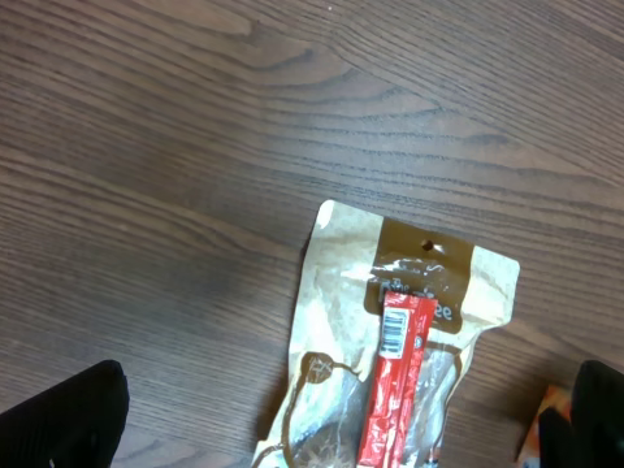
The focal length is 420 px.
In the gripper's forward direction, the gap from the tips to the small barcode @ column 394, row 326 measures 141 millimeters.
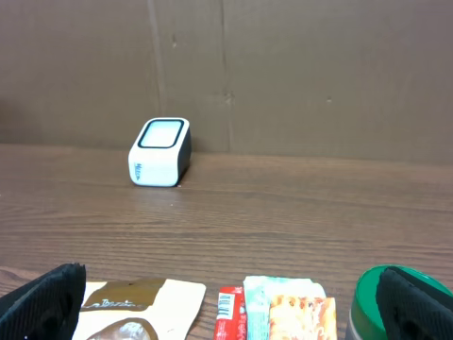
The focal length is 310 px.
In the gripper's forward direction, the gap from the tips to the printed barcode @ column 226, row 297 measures 152 millimeters.
